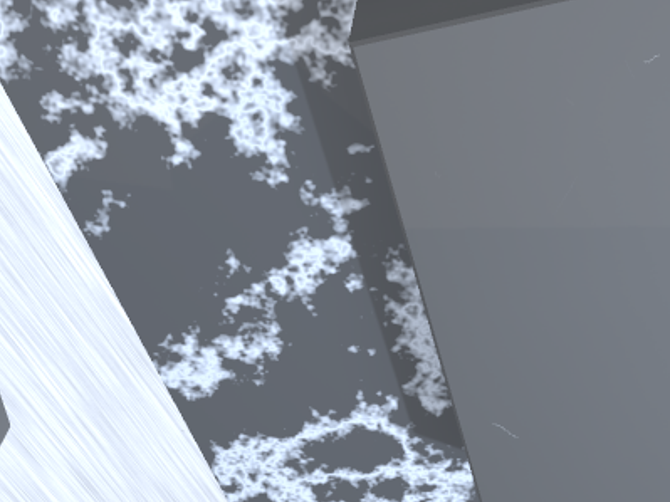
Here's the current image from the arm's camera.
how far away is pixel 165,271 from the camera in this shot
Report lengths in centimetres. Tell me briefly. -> The depth is 26.9 cm.
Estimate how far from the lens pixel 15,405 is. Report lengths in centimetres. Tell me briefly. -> Around 30.4 cm.
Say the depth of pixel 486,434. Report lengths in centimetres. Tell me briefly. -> Depth: 22.3 cm.
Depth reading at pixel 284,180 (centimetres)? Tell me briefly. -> Depth: 24.9 cm.
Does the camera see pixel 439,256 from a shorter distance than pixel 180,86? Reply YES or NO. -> YES
